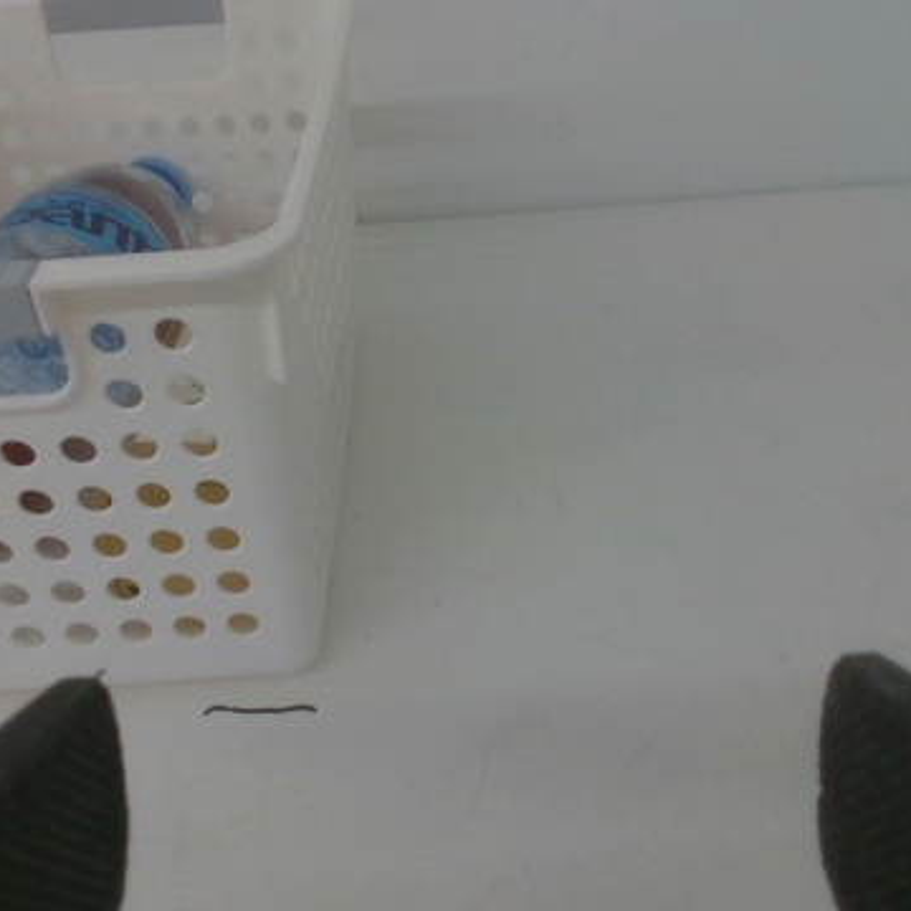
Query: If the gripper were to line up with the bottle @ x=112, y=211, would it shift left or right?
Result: Left
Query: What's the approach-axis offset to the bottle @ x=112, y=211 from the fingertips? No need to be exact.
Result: Roughly 0.27 m
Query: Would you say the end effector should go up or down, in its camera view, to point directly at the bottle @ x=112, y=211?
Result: Up
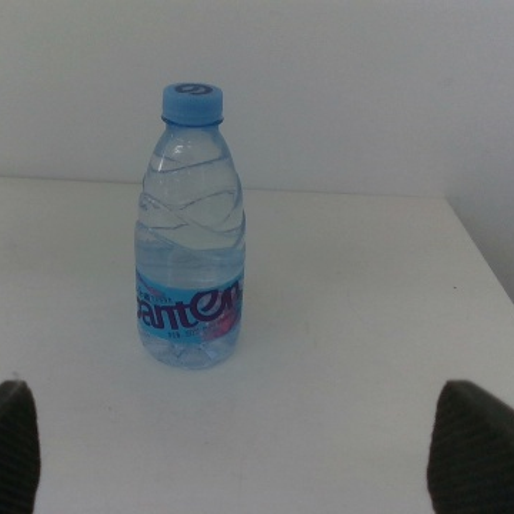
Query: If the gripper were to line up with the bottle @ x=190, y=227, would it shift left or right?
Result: Left
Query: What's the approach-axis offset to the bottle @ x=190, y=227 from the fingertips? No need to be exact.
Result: Roughly 0.23 m
